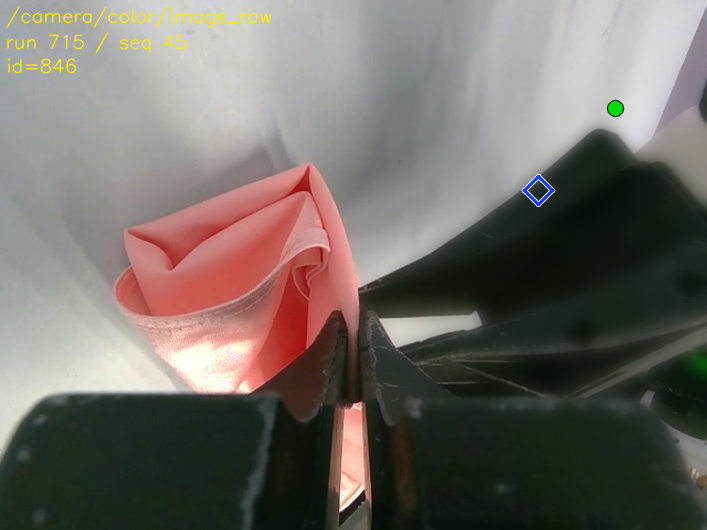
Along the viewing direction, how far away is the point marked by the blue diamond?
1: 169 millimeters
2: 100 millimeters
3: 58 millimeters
1
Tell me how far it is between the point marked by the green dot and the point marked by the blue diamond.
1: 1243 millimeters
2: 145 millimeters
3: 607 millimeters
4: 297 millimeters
4
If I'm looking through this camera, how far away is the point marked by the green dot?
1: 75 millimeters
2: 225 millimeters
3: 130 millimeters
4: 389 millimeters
4
